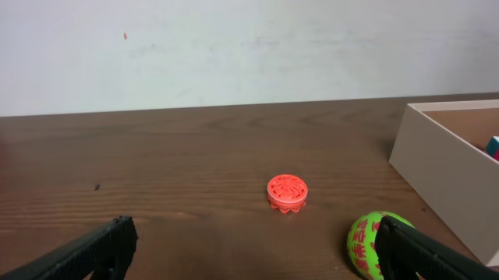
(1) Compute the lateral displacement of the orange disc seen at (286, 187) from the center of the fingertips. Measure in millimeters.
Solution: Right by 45 millimeters
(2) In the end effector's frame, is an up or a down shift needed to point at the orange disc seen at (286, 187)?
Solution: Down
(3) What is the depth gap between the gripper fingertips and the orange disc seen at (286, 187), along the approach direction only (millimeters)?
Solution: 201 millimeters
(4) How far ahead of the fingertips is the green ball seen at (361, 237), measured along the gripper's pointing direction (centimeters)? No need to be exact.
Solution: 10 centimeters
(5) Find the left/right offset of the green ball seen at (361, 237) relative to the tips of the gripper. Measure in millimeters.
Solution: Right by 101 millimeters
